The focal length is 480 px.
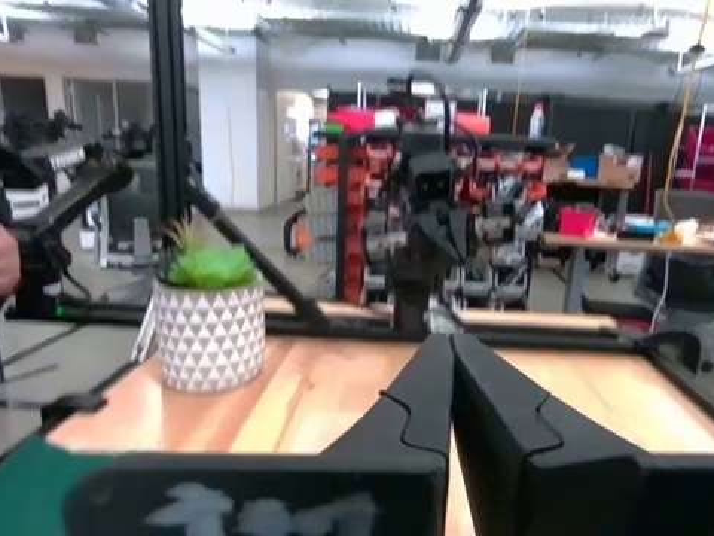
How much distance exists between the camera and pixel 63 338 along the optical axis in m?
2.895

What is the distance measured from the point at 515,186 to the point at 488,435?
2.391 m

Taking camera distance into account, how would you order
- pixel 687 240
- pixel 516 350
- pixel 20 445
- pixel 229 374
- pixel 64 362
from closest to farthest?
pixel 20 445
pixel 229 374
pixel 516 350
pixel 687 240
pixel 64 362

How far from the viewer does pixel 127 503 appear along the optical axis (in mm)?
37

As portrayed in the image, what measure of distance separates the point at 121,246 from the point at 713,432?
11.515 feet

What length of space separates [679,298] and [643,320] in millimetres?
272

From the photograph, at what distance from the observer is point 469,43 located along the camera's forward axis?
4.736m

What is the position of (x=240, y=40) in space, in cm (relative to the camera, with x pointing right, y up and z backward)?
(-121.6, 239.9, -520.7)

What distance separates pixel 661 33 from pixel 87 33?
18.057ft

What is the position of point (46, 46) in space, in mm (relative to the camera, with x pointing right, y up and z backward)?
(-2916, 2092, -4816)

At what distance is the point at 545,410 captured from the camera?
0.066 m

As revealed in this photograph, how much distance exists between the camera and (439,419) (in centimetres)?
6.5

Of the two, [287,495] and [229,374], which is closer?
[287,495]

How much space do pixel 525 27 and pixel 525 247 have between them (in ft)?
10.775

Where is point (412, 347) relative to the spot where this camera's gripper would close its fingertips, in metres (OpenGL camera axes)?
(0.068, -0.105, -0.639)

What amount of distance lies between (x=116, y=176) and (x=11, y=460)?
0.657 m

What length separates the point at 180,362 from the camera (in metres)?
0.592

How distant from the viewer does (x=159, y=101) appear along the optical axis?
69.7 centimetres

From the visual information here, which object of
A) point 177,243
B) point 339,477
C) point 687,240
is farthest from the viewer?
point 687,240

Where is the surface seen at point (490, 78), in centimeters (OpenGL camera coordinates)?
(135.4, 191.8, -475.6)

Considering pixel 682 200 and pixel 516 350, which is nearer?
pixel 516 350

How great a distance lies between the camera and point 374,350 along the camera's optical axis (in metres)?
0.733

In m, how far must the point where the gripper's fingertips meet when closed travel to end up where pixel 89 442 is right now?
0.509

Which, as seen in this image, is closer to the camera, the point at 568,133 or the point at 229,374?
the point at 229,374

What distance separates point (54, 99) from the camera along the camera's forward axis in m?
4.776

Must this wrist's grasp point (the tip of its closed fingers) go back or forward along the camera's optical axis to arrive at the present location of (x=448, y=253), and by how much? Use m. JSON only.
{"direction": "forward", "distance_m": 0.389}

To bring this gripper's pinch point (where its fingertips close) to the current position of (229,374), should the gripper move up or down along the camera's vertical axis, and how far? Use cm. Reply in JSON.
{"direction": "down", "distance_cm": 11.1}
